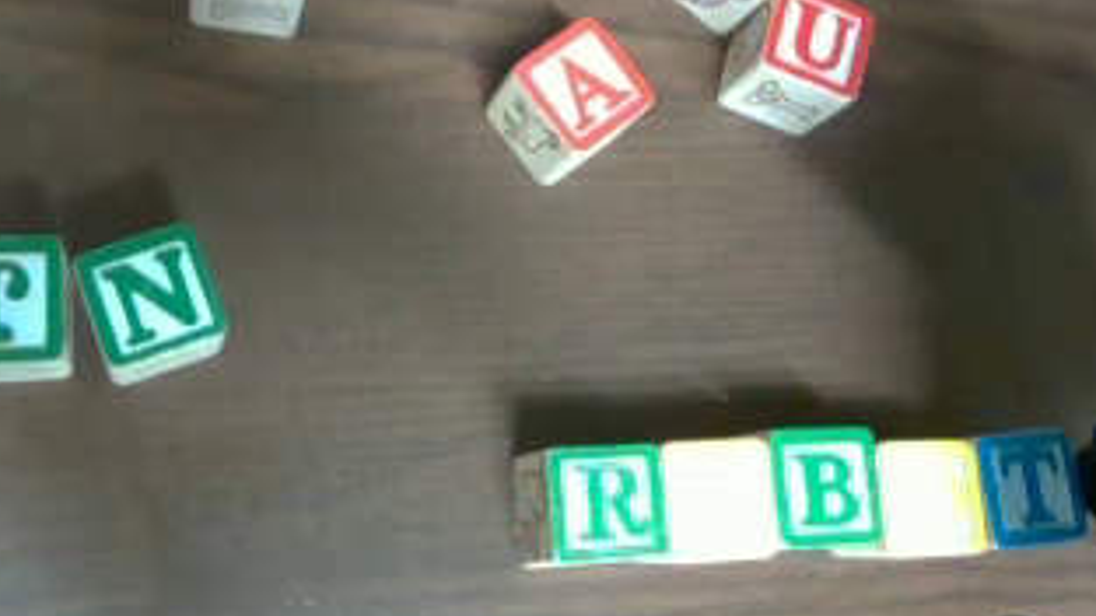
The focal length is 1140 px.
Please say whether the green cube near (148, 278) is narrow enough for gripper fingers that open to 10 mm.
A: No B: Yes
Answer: A: No
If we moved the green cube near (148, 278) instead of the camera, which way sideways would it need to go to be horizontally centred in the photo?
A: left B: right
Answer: B: right
